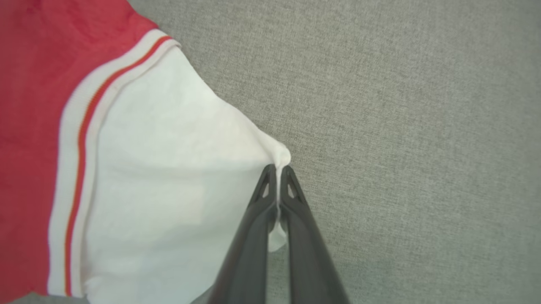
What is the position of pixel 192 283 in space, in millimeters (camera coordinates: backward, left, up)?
(-111, 42, -72)

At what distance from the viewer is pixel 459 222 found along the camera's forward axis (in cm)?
13.4

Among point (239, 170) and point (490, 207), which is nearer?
point (239, 170)

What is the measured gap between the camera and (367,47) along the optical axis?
131 millimetres

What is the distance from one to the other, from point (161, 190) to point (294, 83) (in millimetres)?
95

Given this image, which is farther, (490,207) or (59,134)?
(490,207)

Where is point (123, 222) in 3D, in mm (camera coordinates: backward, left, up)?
(-105, 76, -37)

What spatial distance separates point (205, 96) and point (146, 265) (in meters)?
0.096

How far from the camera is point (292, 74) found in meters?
0.123

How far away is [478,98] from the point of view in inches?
5.56

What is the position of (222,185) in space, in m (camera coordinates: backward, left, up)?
(-0.110, 0.025, -0.018)

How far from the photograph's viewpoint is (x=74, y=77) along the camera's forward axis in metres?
0.105

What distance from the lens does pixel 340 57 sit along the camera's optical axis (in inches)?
5.03

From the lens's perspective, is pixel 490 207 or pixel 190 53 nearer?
pixel 190 53

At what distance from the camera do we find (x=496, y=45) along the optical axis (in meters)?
0.148

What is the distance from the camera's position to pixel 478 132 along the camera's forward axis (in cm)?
14.0

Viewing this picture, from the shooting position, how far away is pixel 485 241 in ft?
0.449

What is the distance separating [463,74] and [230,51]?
16.0 cm

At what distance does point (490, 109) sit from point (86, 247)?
26.9 centimetres

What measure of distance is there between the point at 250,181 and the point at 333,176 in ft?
0.164
